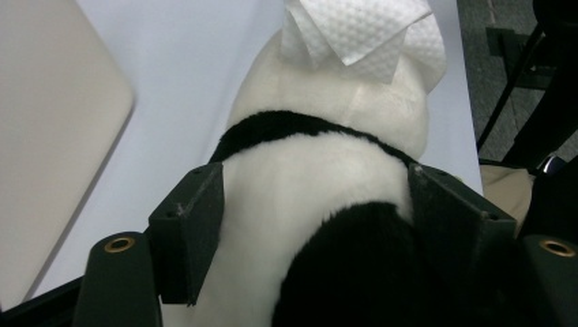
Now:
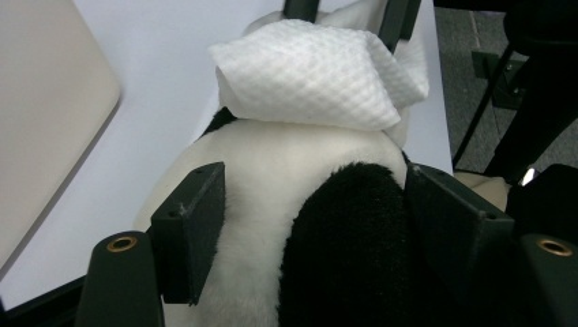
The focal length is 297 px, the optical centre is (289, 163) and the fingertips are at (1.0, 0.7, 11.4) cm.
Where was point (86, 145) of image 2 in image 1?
[103, 155]
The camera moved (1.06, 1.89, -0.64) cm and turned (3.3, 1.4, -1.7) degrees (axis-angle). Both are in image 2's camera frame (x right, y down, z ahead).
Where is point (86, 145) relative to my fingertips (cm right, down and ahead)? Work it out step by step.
In image 1: (103, 155)
Lens distortion: small
Corrected for the turn = (103, 155) rotated by (-3.3, -1.4, 1.7) degrees = (93, 166)
Shift in y = 166 − 145 = 21 px
Pixels from centre = 166 − 163 = 3 px
Depth = (focal length × move down − pixels from centre × move ahead) ÷ shift = (297 × 1.89 − 3 × (-0.64)) ÷ 21 = (561.33 − (-1.92)) ÷ 21 = 563.25 ÷ 21 = 26.8 cm
Right of the camera ≈ -18.5 cm
Down from the camera ≈ -1.7 cm
From the fingertips = (right, down, depth) − fingertips = (-18.5, -1.7, 26.8) − (1.0, 0.7, 11.4) = (-19.5, -2.4, 15.4) cm
Would closing now pinch that exact spot? no
